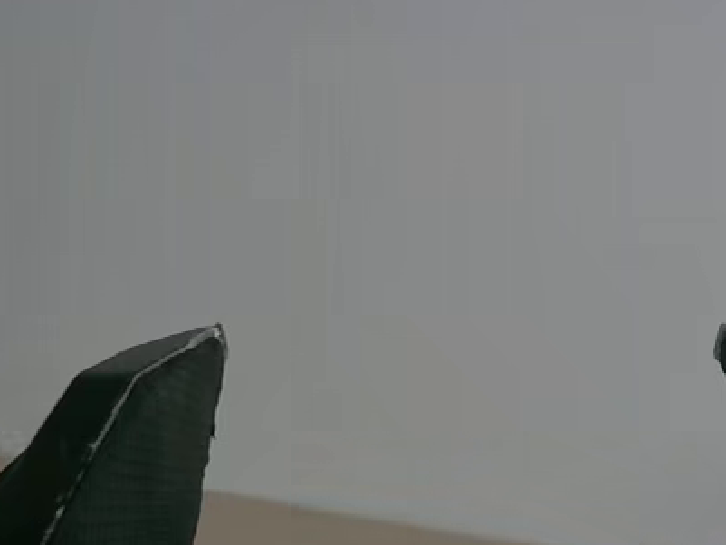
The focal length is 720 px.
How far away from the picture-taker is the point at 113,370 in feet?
0.26

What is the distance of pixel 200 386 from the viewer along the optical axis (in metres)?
0.09

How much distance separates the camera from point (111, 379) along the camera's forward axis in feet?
0.25

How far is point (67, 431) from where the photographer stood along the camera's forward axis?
0.07 m
